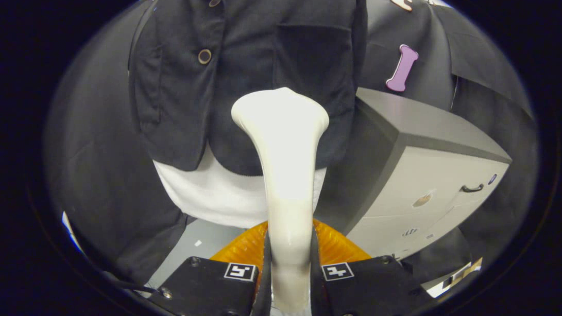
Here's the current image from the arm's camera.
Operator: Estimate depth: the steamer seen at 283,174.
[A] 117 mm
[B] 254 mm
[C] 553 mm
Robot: [A] 117 mm
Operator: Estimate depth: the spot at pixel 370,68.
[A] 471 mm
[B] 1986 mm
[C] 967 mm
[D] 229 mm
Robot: [A] 471 mm
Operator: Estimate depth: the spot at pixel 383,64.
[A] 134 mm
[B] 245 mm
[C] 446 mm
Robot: [C] 446 mm
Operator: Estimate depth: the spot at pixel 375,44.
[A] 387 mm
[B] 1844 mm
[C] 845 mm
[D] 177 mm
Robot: [A] 387 mm
